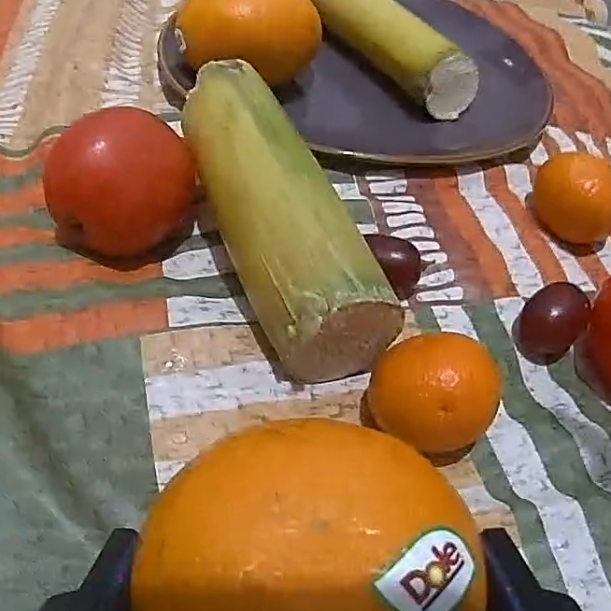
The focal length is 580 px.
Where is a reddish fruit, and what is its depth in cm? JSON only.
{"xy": [121, 177], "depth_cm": 15.5}
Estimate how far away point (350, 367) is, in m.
0.156
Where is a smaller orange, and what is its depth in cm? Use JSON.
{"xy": [578, 191], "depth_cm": 18.7}
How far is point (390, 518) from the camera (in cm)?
9.0
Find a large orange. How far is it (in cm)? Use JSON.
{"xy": [308, 587], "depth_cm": 8.3}
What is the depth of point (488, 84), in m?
0.251
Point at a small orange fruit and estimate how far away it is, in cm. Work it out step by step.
Position in the image: (433, 392)
Edge pixels: (380, 357), (491, 420)
Apparent size = √((491 - 380)² + (420 - 357)²) = 128 px
Real size ≈ 3.2 cm
Distance = focal length × real size / apparent size = 580 × 3.2 / 128 = 14.5 cm
